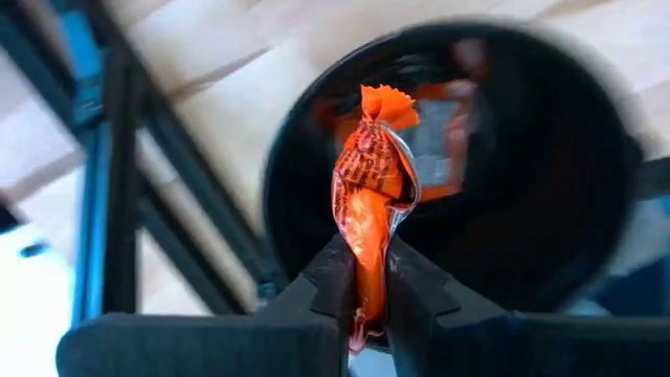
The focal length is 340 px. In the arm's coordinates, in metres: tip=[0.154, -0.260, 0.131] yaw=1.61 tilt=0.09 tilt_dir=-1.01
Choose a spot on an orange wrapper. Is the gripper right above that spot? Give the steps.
Orange wrapper: at (375, 183)
Where the gripper would land: (368, 250)
Gap right in the picture ≈ 0.002 m
Gap up in the picture ≈ 0.025 m
Picture right, in the arm's axes = (cos(yaw), sin(yaw)) = (cos(1.61), sin(1.61)) = (-0.039, 0.999)
Picture up, in the arm's axes = (-sin(yaw), cos(yaw)) = (-0.999, -0.039)
Move = gap right × picture right + gap up × picture up = 0.002 × (-0.039, 0.999) + 0.025 × (-0.999, -0.039) = (-0.025, 0.001) m
New position = tip + move = (0.154, -0.260) + (-0.025, 0.001) = (0.129, -0.259) m
Length of the move = √((-0.025)² + 0.001²) = 0.025 m
Lined up (within 0.02 m)? 0.025 ≥ 0.02, so no
